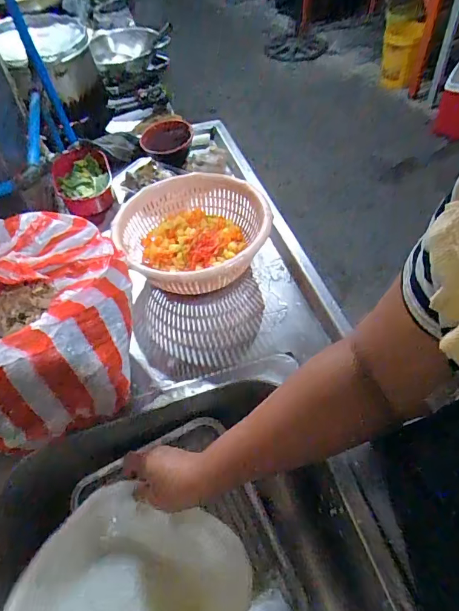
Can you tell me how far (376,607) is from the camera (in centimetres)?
54.6

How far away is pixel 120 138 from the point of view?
98.4 centimetres

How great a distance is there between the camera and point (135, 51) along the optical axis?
58.47 inches

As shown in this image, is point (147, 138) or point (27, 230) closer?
point (27, 230)

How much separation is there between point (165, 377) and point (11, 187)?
412 mm

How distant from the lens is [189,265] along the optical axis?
75.2 cm

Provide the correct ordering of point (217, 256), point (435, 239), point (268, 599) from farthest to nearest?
1. point (217, 256)
2. point (268, 599)
3. point (435, 239)

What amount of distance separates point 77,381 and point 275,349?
0.30 metres

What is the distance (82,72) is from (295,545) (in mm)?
1236

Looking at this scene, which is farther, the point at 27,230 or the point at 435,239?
the point at 27,230

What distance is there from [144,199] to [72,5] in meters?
1.36

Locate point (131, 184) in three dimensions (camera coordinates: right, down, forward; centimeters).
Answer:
(-21.2, -26.2, 90.6)

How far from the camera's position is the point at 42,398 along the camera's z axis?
487 millimetres

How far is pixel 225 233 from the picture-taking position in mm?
798

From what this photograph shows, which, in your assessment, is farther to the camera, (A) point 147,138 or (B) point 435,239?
(A) point 147,138

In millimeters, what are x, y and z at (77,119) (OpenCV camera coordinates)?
(-458, -562, 1259)

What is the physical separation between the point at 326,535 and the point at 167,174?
734 mm

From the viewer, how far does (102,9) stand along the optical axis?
174.7cm

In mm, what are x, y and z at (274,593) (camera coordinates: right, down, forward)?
(63, 407, 590)

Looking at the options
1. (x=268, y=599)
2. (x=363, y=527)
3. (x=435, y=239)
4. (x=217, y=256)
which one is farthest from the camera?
(x=217, y=256)

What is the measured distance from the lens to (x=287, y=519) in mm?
617

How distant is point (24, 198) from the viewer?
720mm

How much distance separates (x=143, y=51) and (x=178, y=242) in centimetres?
106.9
